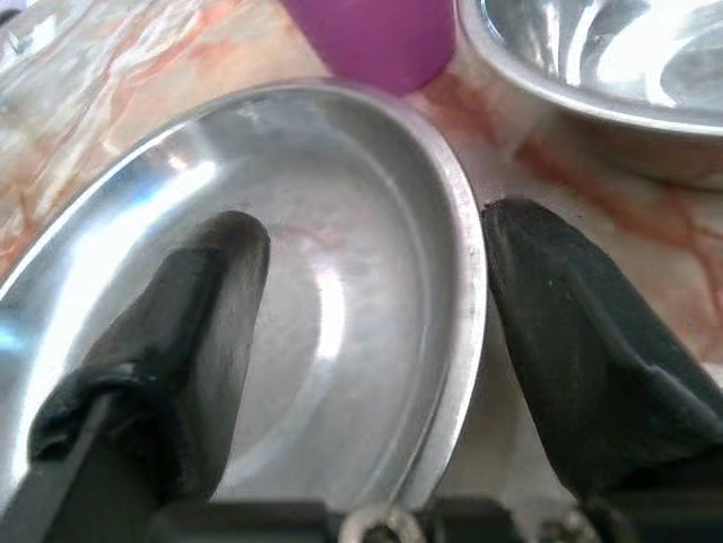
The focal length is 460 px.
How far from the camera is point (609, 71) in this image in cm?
14.0

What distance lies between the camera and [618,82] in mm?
137

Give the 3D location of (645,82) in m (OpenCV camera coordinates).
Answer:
(0.084, -0.054, 0.134)

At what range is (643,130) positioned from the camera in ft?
0.296

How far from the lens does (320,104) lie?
0.528ft

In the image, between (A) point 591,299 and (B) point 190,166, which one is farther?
(B) point 190,166

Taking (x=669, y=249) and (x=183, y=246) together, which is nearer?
(x=183, y=246)

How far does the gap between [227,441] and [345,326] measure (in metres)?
0.068

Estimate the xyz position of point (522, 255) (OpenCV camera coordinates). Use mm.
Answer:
(28, -2, 80)

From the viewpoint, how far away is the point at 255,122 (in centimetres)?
18.2

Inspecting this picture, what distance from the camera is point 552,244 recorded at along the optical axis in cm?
7.3

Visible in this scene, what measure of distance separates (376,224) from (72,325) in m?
0.139

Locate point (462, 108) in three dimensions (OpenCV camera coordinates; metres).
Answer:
(0.038, -0.059, 0.170)

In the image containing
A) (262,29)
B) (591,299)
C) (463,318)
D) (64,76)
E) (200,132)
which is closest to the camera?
(591,299)

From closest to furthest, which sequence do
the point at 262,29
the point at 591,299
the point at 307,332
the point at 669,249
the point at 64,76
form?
the point at 591,299 → the point at 669,249 → the point at 307,332 → the point at 262,29 → the point at 64,76

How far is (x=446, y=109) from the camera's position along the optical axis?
0.174 meters

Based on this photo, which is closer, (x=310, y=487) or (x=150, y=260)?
(x=310, y=487)

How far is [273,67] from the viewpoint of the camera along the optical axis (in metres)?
0.240

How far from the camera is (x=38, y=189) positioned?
0.968ft

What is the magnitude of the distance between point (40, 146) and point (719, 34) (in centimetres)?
39.8

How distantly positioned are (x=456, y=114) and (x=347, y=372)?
0.103 metres

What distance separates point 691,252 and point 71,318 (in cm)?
22.0

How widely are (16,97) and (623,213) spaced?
1.707 feet
